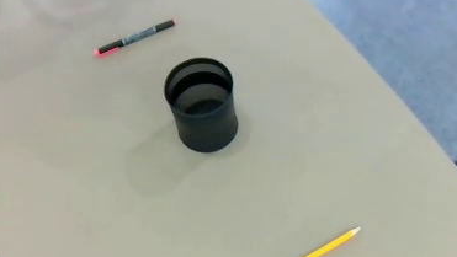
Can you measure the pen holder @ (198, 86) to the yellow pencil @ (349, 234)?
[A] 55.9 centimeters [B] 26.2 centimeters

[B]

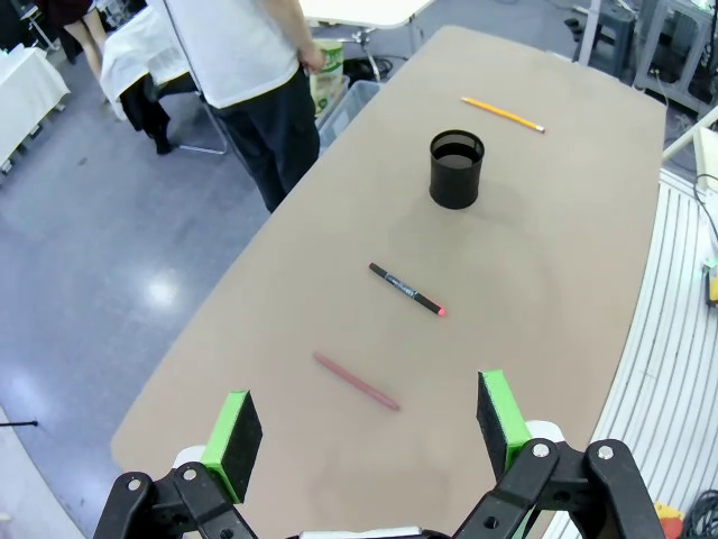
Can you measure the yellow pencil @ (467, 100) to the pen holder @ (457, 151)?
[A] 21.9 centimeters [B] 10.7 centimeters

[A]

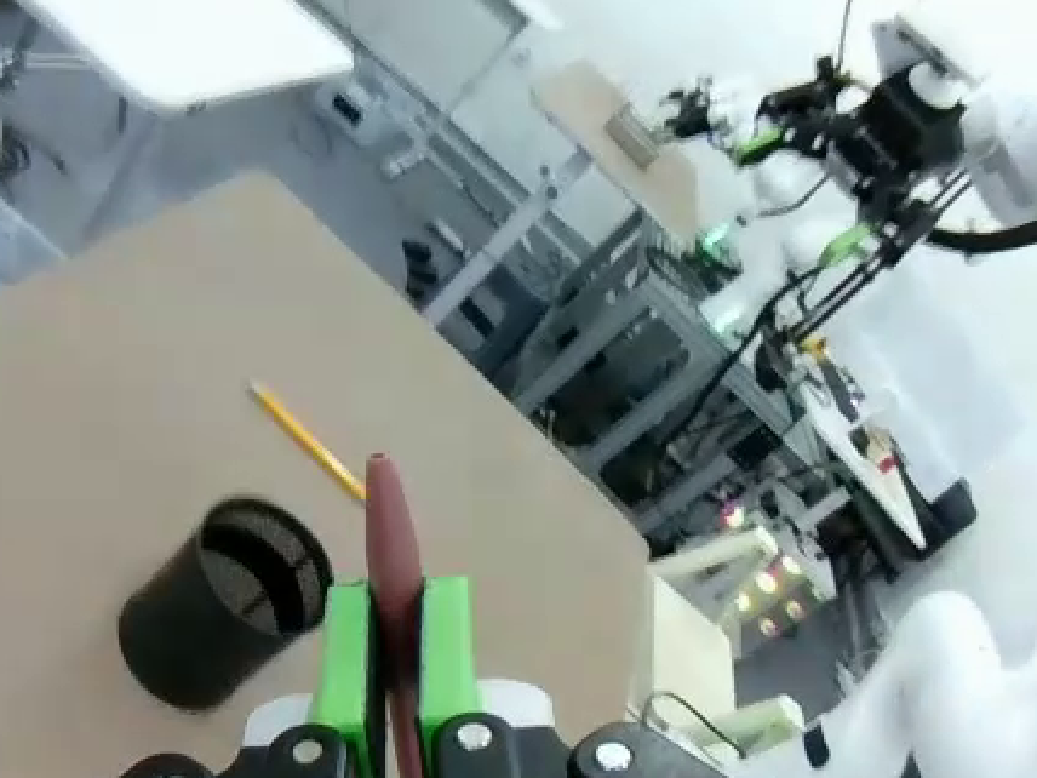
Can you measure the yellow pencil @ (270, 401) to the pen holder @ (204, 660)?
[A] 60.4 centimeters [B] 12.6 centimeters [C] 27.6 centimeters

[C]

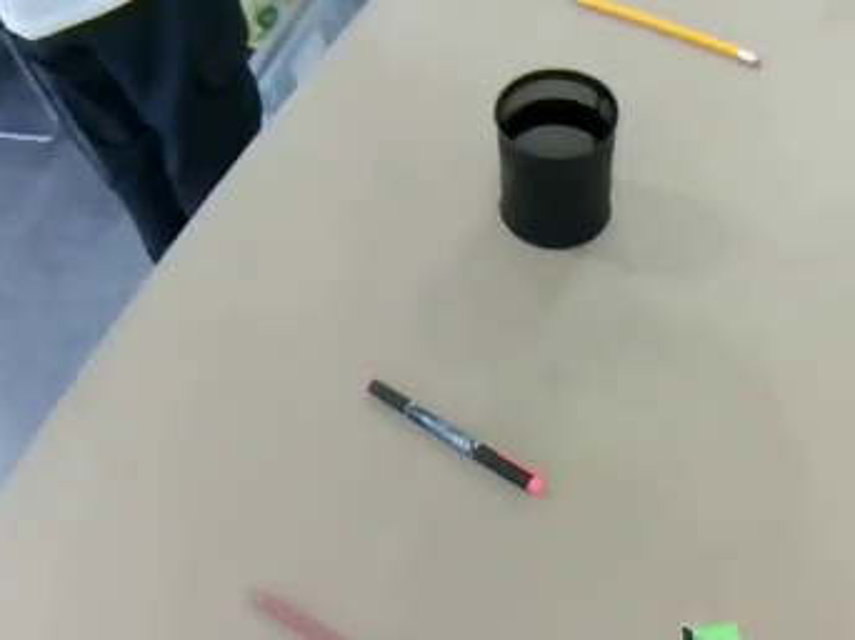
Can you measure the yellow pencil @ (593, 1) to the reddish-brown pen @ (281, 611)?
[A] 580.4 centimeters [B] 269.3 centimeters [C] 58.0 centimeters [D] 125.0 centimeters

[C]

